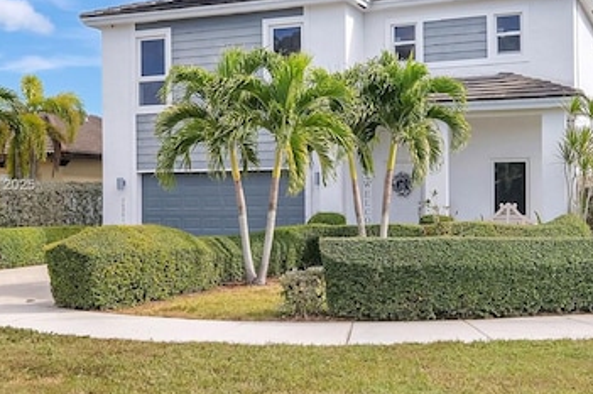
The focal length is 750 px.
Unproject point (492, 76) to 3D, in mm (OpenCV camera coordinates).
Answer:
(4777, -2924, 17914)

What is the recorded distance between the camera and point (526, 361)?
6.61 meters

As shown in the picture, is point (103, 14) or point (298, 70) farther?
point (103, 14)

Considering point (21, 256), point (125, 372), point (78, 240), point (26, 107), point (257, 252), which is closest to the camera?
point (125, 372)

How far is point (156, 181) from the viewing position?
20592 mm

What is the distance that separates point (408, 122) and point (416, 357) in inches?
271

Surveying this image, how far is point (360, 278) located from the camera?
9184 millimetres

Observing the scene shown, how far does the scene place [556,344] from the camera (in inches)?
288

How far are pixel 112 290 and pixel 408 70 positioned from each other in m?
6.12

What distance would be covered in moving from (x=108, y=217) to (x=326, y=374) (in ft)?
51.3

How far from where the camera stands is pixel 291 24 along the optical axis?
1895 cm

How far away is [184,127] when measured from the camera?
12.6 meters

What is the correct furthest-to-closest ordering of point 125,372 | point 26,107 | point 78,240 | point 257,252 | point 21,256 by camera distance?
point 26,107 > point 21,256 > point 257,252 > point 78,240 > point 125,372

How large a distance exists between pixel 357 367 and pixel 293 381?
27.3 inches

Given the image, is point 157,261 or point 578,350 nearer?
point 578,350

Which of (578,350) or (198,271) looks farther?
(198,271)

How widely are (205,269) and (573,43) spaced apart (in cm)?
1053

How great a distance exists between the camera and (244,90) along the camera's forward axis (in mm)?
12043

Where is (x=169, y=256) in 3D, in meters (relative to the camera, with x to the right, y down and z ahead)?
(-1.86, 0.87, 11.31)

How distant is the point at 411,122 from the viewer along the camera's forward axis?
43.0ft

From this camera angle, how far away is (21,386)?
21.2ft

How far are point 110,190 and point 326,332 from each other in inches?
538

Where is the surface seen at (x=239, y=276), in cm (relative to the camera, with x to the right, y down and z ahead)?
(-97, 136, 1306)
